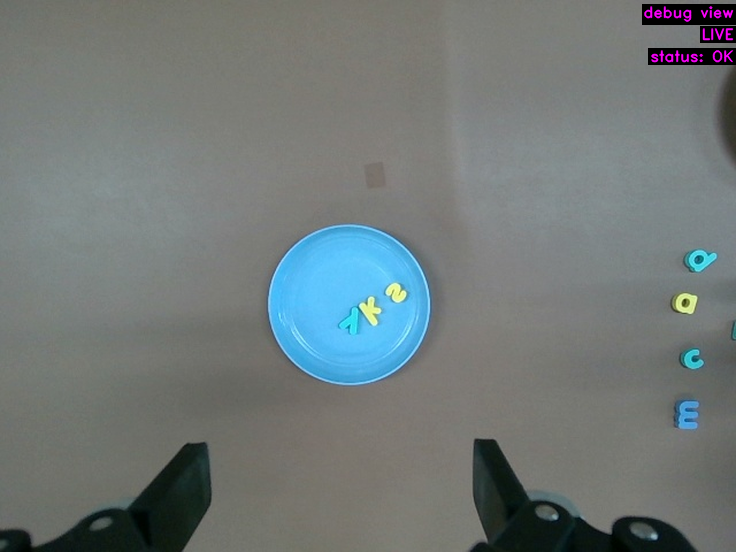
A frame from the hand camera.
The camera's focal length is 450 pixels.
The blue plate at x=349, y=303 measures 20 cm across.
